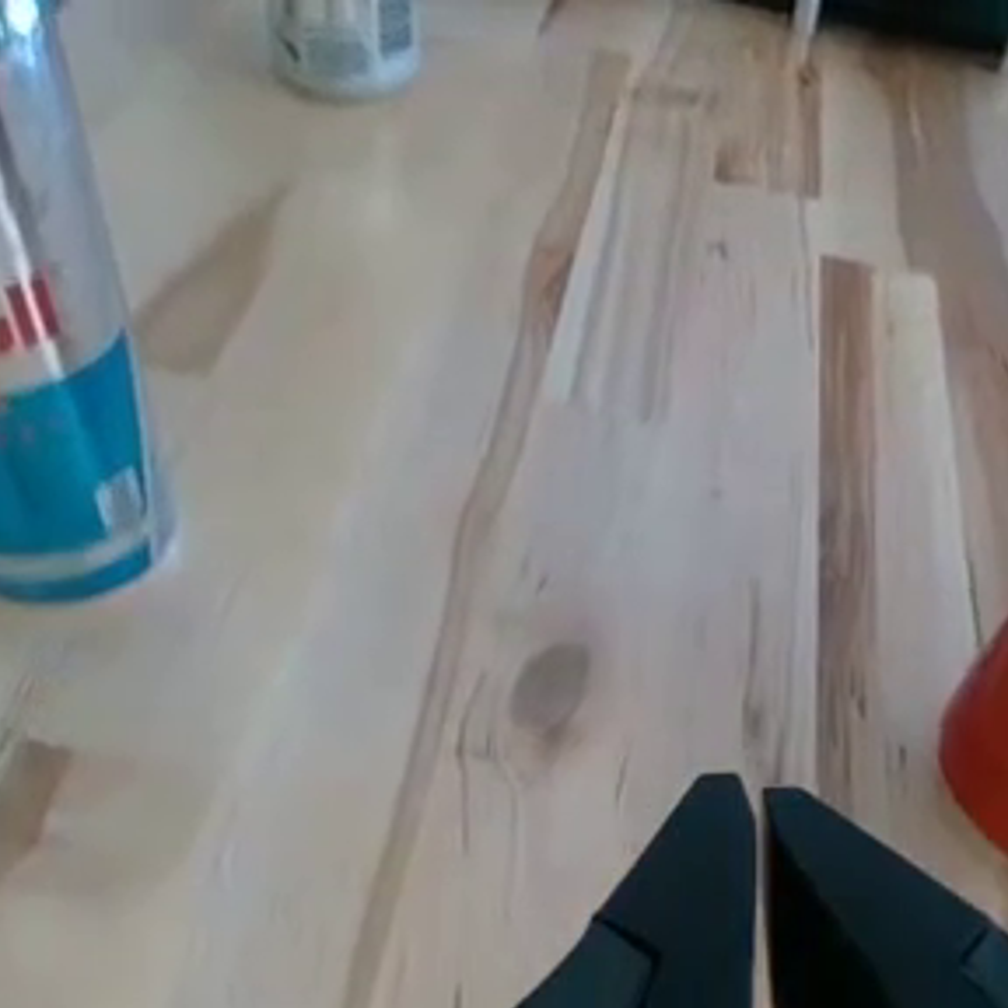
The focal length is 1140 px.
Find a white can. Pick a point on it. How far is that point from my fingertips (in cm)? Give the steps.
Where the fingertips would meet: pixel (782, 827), depth ≈ 10.9 cm
White can: pixel (358, 71), depth ≈ 43.1 cm
Forward = object depth - fingertip depth = 43.1 - 10.9 = 32.2 cm
Right of the fingertips ≈ -13.0 cm
Down from the fingertips ≈ -23.3 cm
Distance = √(forward² + right² + down²) = √(32.2² + (-13.0)² + (-23.3)²) = 41.8 cm
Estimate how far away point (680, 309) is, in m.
0.39
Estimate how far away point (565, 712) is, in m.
0.27
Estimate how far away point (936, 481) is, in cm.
35.0
